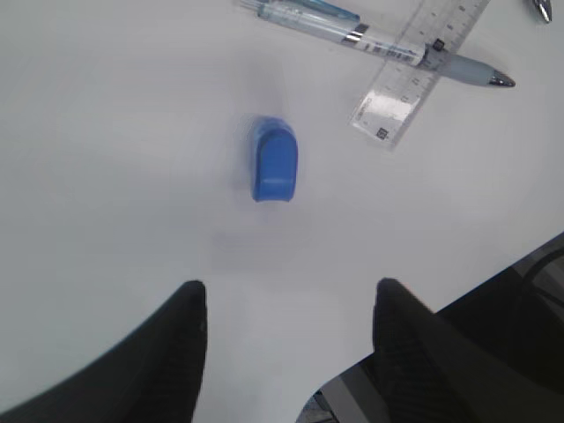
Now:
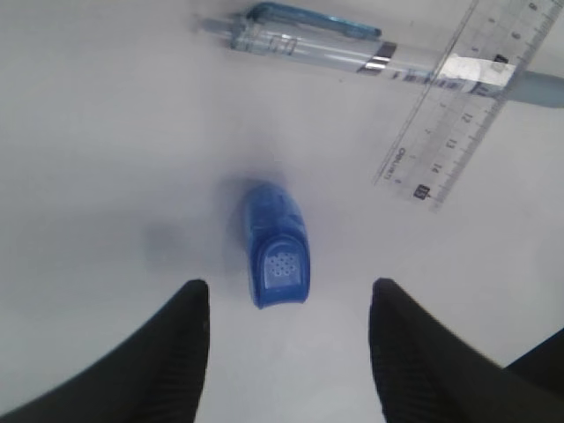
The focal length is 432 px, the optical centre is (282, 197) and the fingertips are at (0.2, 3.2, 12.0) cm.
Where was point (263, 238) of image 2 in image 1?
[266, 137]
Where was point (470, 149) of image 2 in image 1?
[417, 105]
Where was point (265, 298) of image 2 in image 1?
[262, 192]
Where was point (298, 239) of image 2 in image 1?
[290, 139]
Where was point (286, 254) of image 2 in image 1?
[281, 148]
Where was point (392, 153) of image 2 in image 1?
[362, 101]
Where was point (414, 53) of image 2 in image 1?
[380, 32]
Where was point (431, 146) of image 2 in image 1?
[390, 99]
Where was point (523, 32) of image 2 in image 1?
[455, 25]
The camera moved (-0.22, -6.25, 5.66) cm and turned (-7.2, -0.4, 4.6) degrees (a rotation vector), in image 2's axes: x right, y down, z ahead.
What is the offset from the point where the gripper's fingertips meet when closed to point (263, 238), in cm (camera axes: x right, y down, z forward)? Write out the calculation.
Same point in image 1: (266, 137)
Lens distortion: small
Without the rotation = (266, 137) rotated by (7.2, 0.4, -4.6) degrees = (262, 82)
Disparity in y = 82 - 238 = -156 px
Pixels from centre = 82 - 197 = -115 px
Depth = (focal length * move down - pixels from centre * move ahead) / disparity = (432 * (-6.25) - (-115) * 5.66) / (-156) = (-2700 - (-650.9)) / (-156) = -2049.1 / (-156) = 13.1 cm
Right of the camera = (x - centre x) * depth / focal length = (263 - 282) * 13.1 / 432 = -0.6 cm
Down from the camera = (y - centre y) * depth / focal length = (238 - 197) * 13.1 / 432 = 1.2 cm
Offset = (right, down, depth) - fingertips = (-0.6, 1.2, 13.1) - (0.2, 3.2, 12.0) = (-0.8, -2.0, 1.1) cm
Is that point where the fingertips would close? no
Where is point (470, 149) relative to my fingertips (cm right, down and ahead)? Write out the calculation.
Same point in image 1: (417, 105)
Lens distortion: small
Without the rotation = (417, 105) rotated by (7.2, 0.4, -4.6) degrees = (415, 35)
Disparity in y = 35 - 149 = -114 px
Pixels from centre = 35 - 197 = -162 px
Depth = (focal length * move down - pixels from centre * move ahead) / disparity = (432 * (-6.25) - (-162) * 5.66) / (-114) = (-2700 - (-916.92)) / (-114) = -1783.08 / (-114) = 15.6 cm
Right of the camera = (x - centre x) * depth / focal length = (470 - 282) * 15.6 / 432 = 6.8 cm
Down from the camera = (y - centre y) * depth / focal length = (149 - 197) * 15.6 / 432 = -1.7 cm
Offset = (right, down, depth) - fingertips = (6.8, -1.7, 15.6) - (0.2, 3.2, 12.0) = (6.6, -4.9, 3.6) cm
Is that point where the fingertips would close? no
